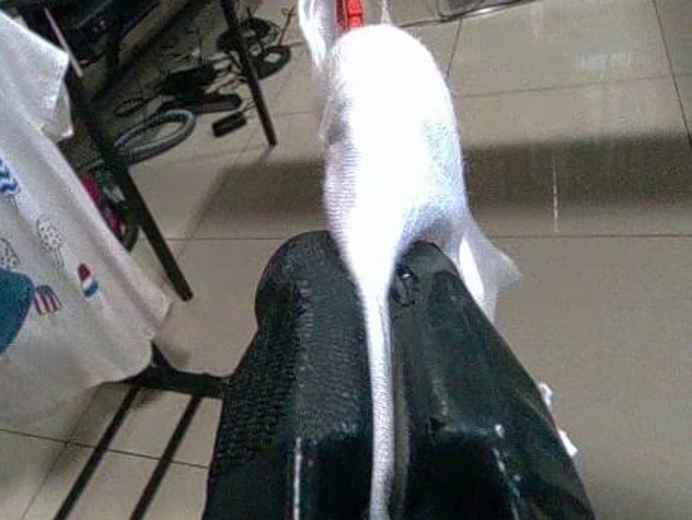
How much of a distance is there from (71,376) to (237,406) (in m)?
0.925

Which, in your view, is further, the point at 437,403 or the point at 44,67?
the point at 44,67

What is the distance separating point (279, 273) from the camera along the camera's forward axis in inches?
2.87

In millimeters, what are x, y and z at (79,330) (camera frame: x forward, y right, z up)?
(855, -379, -101)

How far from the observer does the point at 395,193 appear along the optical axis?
84mm

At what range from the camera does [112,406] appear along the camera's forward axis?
3.682 feet

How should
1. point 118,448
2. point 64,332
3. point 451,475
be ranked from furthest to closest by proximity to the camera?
1. point 118,448
2. point 64,332
3. point 451,475

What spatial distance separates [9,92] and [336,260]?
0.748 m

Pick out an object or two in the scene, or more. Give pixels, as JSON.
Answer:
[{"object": "cloth", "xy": [389, 145]}]

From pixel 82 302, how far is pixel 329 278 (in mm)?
847

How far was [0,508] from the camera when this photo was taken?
1.006 metres

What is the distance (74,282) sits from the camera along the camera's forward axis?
2.671ft

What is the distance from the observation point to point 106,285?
33.64 inches

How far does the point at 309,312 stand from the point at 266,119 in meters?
1.519

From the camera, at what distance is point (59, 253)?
2.589 feet

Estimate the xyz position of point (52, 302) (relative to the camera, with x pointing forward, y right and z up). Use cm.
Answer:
(81.5, -40.0, -5.8)

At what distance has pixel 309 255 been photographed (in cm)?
7.4
